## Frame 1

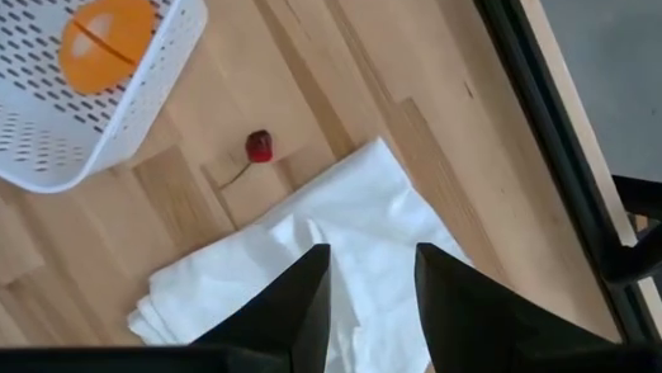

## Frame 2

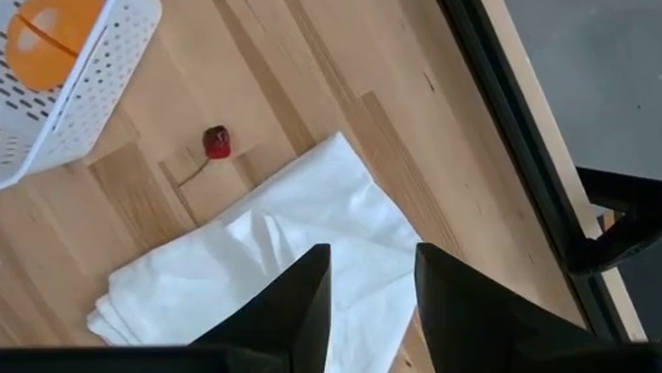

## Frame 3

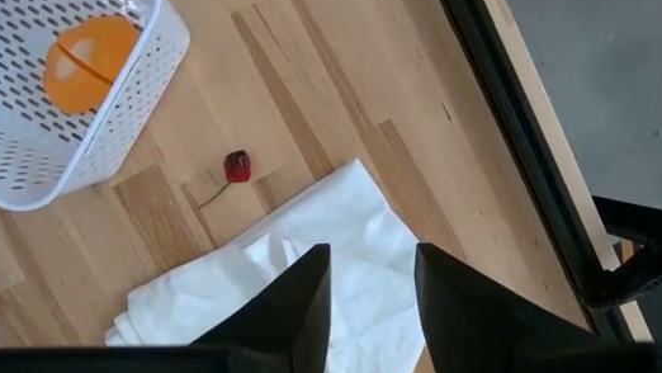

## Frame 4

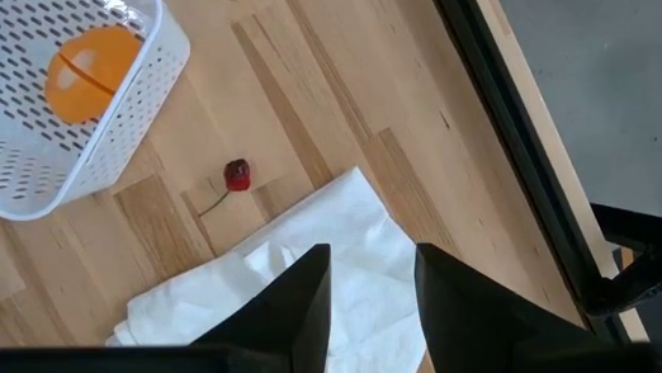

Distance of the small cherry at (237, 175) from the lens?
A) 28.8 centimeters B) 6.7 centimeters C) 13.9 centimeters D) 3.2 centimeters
A
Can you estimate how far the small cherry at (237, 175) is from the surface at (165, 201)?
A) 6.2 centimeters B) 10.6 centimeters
A
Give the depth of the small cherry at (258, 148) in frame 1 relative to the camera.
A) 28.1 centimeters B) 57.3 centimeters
A
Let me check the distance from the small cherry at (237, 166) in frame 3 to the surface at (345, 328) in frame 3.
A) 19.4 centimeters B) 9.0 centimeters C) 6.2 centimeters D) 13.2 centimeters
D
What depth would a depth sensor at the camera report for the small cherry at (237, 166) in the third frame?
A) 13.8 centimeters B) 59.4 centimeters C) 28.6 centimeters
C
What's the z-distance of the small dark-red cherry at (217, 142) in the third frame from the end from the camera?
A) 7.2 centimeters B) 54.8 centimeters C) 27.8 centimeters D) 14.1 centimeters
C
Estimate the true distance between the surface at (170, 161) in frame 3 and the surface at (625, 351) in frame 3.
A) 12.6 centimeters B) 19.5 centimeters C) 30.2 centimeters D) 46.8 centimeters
C
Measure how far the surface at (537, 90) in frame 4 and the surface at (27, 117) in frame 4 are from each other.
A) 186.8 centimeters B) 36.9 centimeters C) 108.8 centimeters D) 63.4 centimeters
B
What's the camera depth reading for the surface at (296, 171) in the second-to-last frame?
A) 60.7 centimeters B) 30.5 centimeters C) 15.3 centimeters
B
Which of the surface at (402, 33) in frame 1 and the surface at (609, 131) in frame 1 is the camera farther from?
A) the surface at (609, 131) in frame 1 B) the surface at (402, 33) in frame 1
A
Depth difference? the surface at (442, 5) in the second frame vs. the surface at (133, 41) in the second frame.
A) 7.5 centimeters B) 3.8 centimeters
B
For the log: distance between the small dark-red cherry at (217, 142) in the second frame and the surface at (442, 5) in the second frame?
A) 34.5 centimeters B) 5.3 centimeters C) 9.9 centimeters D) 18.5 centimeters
D
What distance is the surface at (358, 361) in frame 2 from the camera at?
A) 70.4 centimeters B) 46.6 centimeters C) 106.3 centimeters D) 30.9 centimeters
D
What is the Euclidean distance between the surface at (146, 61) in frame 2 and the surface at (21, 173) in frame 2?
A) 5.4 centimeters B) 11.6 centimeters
B
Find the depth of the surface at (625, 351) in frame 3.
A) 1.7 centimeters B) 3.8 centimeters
B
